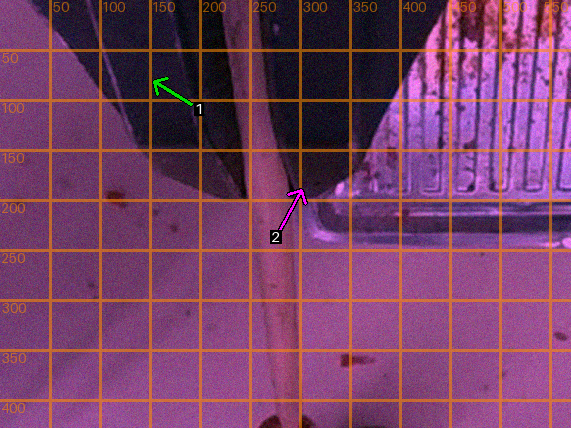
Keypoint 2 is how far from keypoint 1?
about 2.3 cm
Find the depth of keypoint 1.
about 7.1 cm
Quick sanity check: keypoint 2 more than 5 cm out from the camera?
yes
